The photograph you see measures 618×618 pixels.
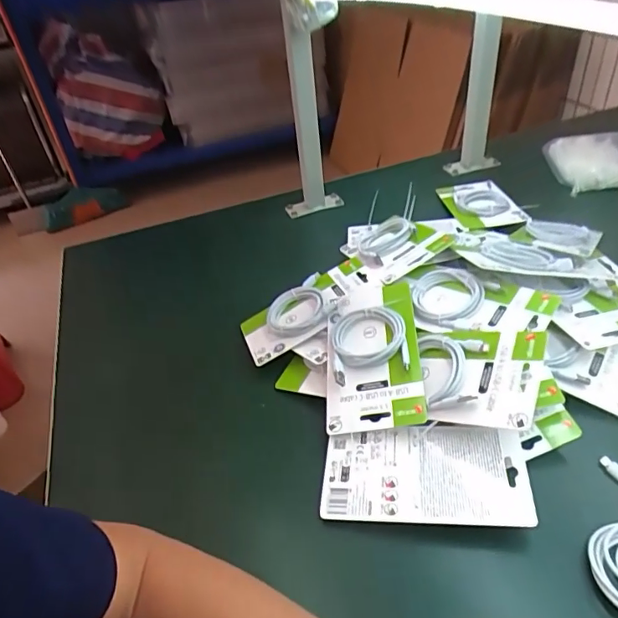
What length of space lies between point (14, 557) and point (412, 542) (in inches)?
14.40

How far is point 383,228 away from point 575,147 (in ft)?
1.353

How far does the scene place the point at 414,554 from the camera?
50.4cm

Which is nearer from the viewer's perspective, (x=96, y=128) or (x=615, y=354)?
(x=615, y=354)

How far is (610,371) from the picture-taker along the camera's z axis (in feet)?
1.739

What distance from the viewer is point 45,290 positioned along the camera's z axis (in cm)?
201.2

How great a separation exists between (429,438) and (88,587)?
1.047 feet

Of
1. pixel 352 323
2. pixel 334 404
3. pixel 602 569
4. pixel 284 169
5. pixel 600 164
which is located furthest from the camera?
pixel 284 169

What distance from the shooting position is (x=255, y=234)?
0.871 metres

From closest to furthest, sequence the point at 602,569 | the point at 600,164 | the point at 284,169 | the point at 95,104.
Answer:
the point at 602,569 → the point at 600,164 → the point at 95,104 → the point at 284,169

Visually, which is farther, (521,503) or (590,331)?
(590,331)

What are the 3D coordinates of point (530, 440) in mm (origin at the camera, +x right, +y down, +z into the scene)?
(214, 127, 484)

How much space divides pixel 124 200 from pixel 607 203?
2089mm

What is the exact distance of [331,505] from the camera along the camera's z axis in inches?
17.96

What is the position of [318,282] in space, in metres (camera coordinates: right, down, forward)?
(0.013, -0.035, 0.667)

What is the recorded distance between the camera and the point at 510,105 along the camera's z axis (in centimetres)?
180.8

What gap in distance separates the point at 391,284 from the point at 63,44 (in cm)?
208.3

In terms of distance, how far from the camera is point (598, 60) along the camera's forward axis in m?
1.541

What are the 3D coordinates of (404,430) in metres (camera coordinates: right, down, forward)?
(0.095, 0.121, 0.502)

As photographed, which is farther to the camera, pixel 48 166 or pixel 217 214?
pixel 48 166

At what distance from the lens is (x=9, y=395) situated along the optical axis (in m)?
1.580

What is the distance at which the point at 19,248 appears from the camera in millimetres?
2057

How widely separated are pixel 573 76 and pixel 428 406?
1624 mm
